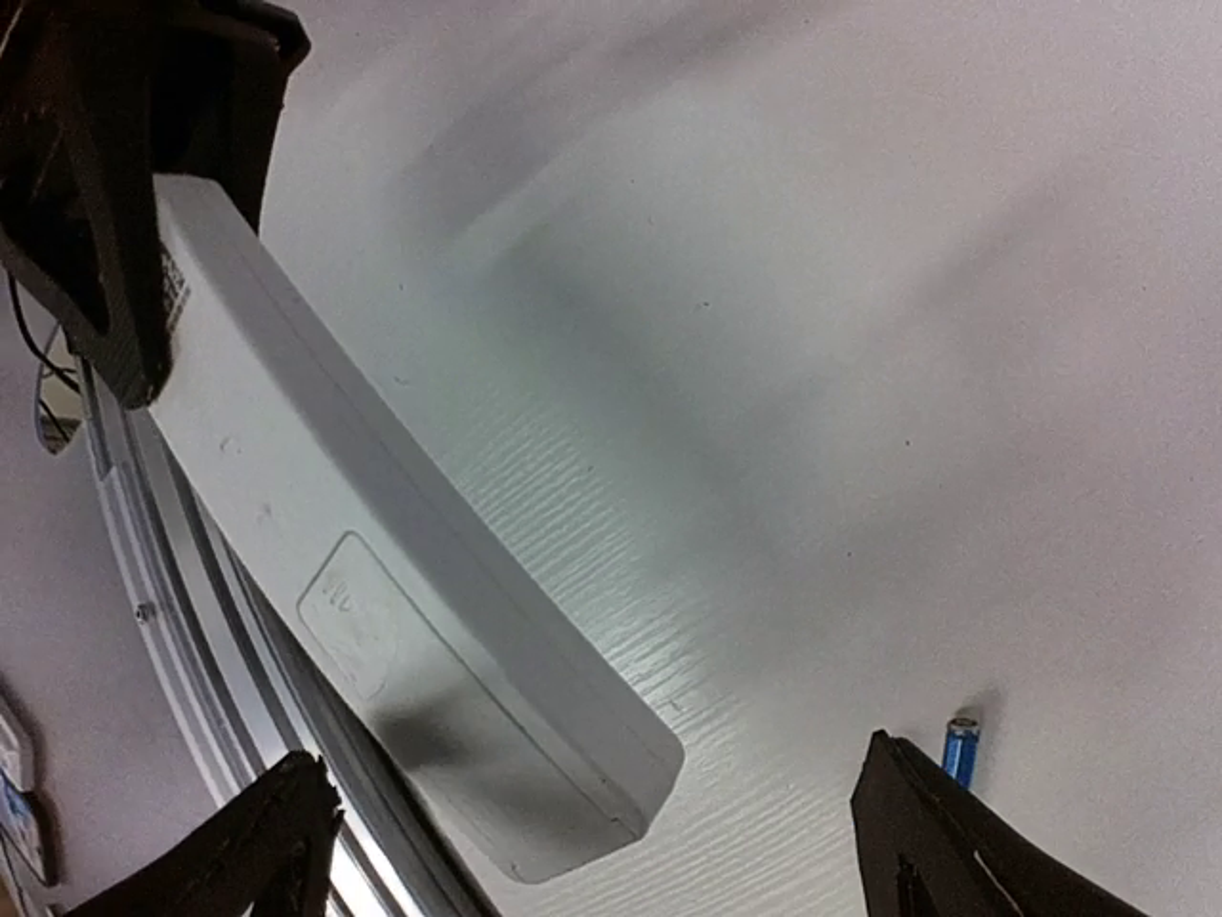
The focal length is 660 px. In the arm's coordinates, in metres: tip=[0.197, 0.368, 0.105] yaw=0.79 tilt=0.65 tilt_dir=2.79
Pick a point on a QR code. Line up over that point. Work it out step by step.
QR code: at (176, 291)
Where the gripper would land: (593, 794)
Gap right in the picture ≈ -0.070 m
Gap up in the picture ≈ 0.084 m
Picture right, in the arm's axes = (cos(yaw), sin(yaw)) = (cos(0.79), sin(0.79)) = (0.704, 0.710)
Picture up, in the arm's axes = (-sin(yaw), cos(yaw)) = (-0.710, 0.704)
Move = gap right × picture right + gap up × picture up = -0.070 × (0.704, 0.710) + 0.084 × (-0.710, 0.704) = (-0.109, 0.009) m
Goal = tip + move = (0.197, 0.368) + (-0.109, 0.009) = (0.088, 0.377) m
Length of the move = √((-0.109)² + 0.009²) = 0.109 m
Lined up to begin with (within 0.02 m)? 0.109 ≥ 0.02, so no
